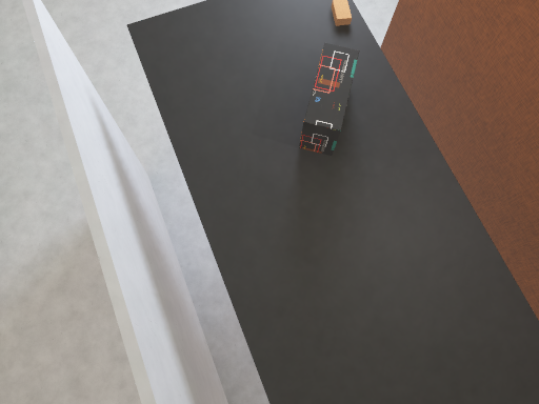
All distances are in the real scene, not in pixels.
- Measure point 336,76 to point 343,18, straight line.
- 0.260 meters
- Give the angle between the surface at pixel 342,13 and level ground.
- 2°
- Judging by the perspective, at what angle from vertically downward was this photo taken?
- 19°
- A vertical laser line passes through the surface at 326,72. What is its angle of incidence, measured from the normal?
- 0°
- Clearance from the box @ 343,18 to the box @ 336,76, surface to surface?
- 0.155 meters
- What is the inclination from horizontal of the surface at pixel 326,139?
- 90°
